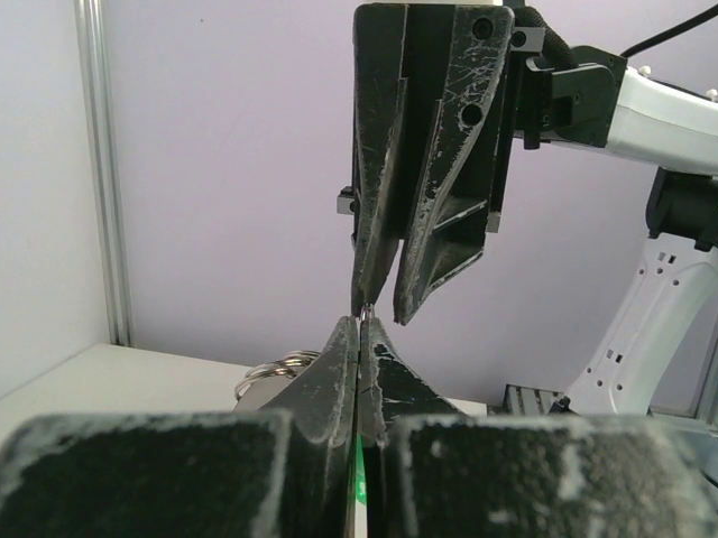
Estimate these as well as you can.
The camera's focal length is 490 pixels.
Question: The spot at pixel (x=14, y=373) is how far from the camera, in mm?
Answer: I'd estimate 728 millimeters.

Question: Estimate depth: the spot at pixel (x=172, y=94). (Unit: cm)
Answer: Around 80.3 centimeters.

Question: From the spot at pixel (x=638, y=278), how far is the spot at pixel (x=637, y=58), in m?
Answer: Straight line: 0.383 meters.

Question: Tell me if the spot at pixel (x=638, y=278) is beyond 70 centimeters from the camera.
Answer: no

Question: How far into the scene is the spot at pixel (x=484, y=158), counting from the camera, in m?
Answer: 0.202 meters or so.

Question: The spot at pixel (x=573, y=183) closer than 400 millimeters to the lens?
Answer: no

